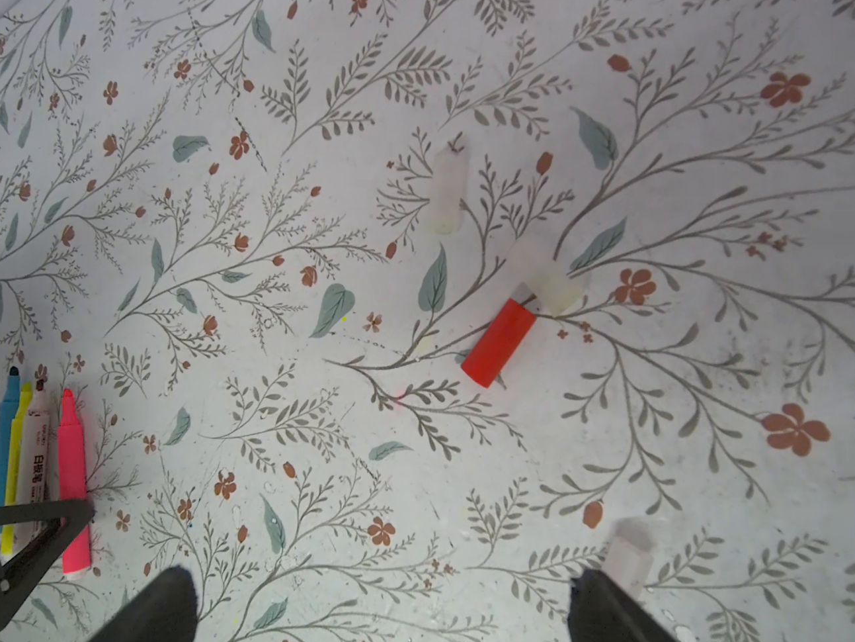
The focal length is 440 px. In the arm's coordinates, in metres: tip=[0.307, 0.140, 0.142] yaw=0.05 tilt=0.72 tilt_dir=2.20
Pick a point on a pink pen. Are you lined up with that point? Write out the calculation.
Pink pen: at (69, 431)
Where the gripper would land if lowered straight down: (495, 486)
Offset right in the image: about -0.300 m
Offset up in the image: about 0.017 m
Image right, in the arm's axes = (cos(yaw), sin(yaw)) = (cos(0.05), sin(0.05)) = (0.999, 0.050)
Image up, in the arm's axes = (-sin(yaw), cos(yaw)) = (-0.050, 0.999)
Move = offset right * image right + offset up * image up = -0.300 * (0.999, 0.050) + 0.017 * (-0.050, 0.999) = (-0.301, 0.002) m
Target = tip + move = (0.307, 0.140) + (-0.301, 0.002) = (0.006, 0.142) m
Distance to move = sqrt((-0.301)^2 + 0.002^2) = 0.301 m
Lined up (within 0.02 m)? 0.301 >= 0.02, so no
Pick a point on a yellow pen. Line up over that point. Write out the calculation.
Yellow pen: at (25, 398)
Where the gripper would land if lowered straight down: (495, 486)
Offset right in the image: about -0.353 m
Offset up in the image: about 0.039 m
Image right, in the arm's axes = (cos(yaw), sin(yaw)) = (cos(0.05), sin(0.05)) = (0.999, 0.050)
Image up, in the arm's axes = (-sin(yaw), cos(yaw)) = (-0.050, 0.999)
Move = offset right * image right + offset up * image up = -0.353 * (0.999, 0.050) + 0.039 * (-0.050, 0.999) = (-0.355, 0.021) m
Target = tip + move = (0.307, 0.140) + (-0.355, 0.021) = (-0.048, 0.161) m
Distance to move = sqrt((-0.355)^2 + 0.021^2) = 0.356 m
Lined up before moving (within 0.02 m)? 0.356 >= 0.02, so no
